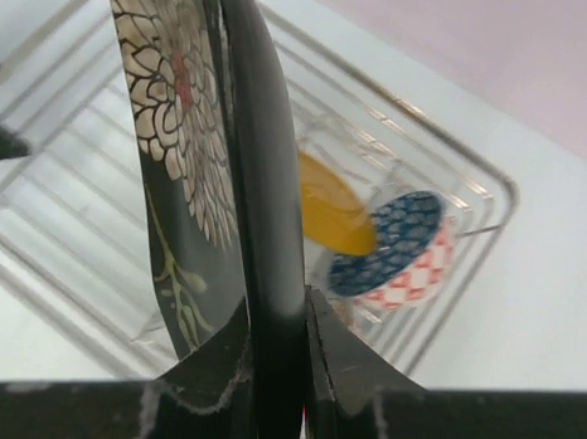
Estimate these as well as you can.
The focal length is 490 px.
Is the camera closer to pixel [549, 201] than to pixel [222, 300]?
nope

What's the z-distance of pixel [504, 335] from the camera in centimeters? Roughly is fine.
approx. 47 centimeters

Which is further off, pixel [362, 155] or pixel [329, 311]?
pixel [362, 155]

